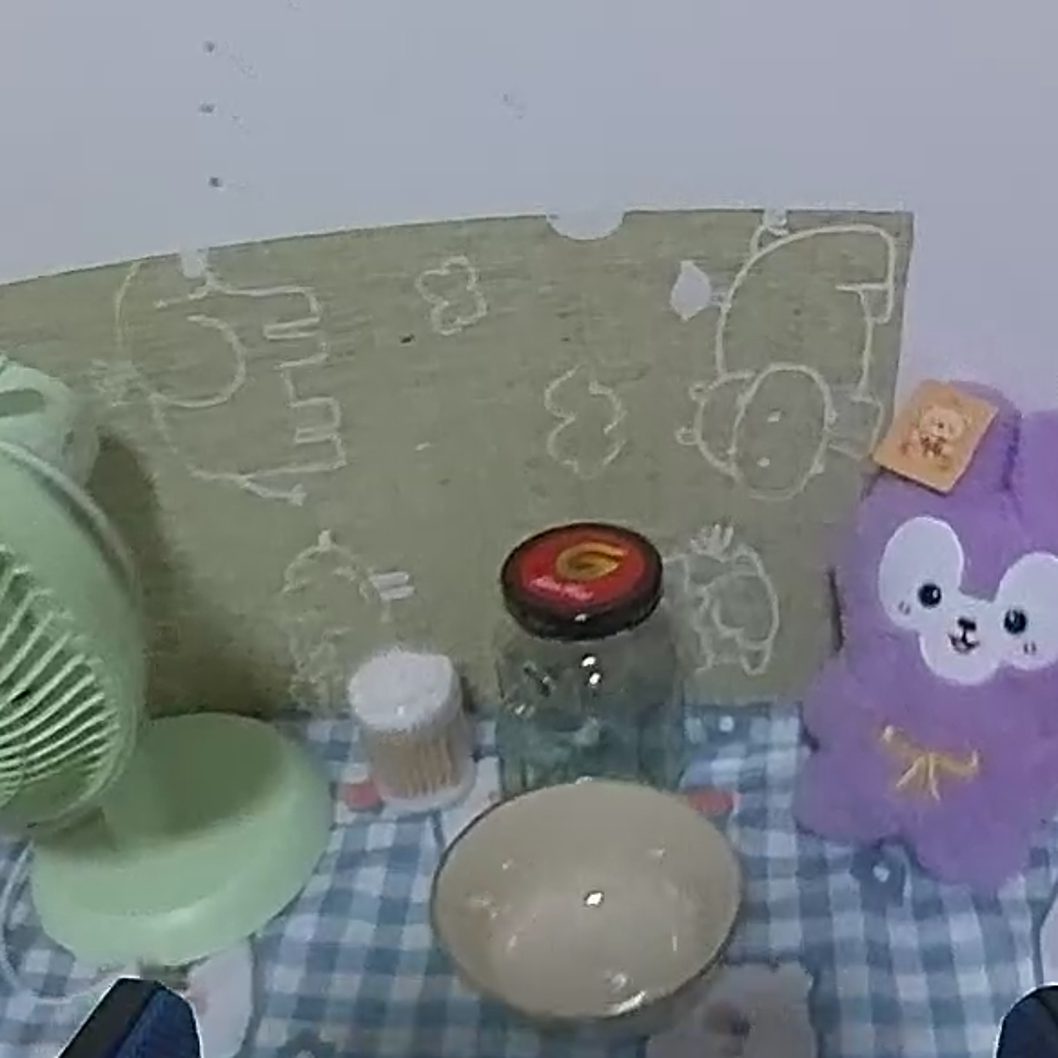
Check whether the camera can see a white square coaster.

no

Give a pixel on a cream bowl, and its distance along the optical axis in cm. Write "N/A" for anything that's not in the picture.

(587, 919), 48.2 centimeters

